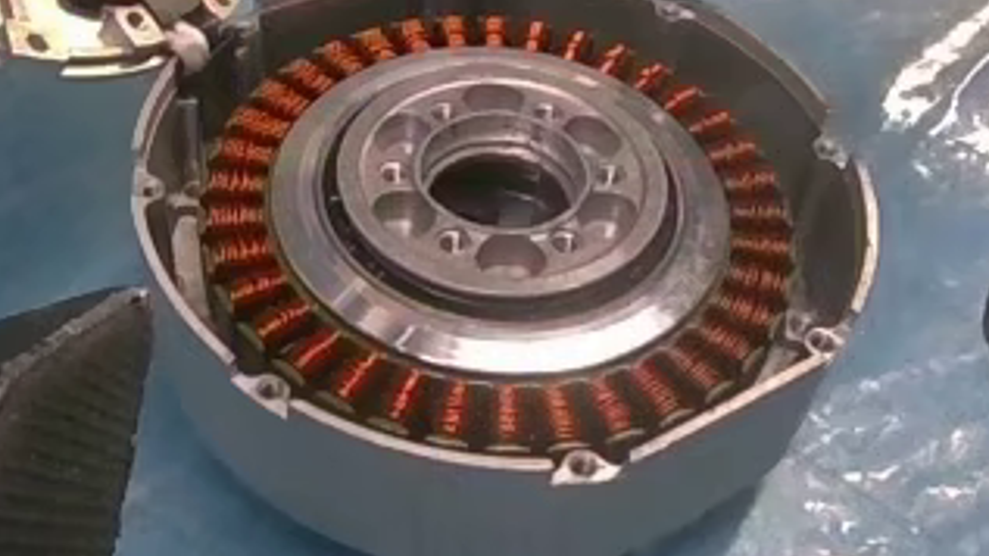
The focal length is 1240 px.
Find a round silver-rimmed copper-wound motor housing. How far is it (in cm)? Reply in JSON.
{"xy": [510, 238], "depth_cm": 15.1}
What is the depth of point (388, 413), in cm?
13.8
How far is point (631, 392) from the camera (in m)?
0.144
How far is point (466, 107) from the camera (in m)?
0.169
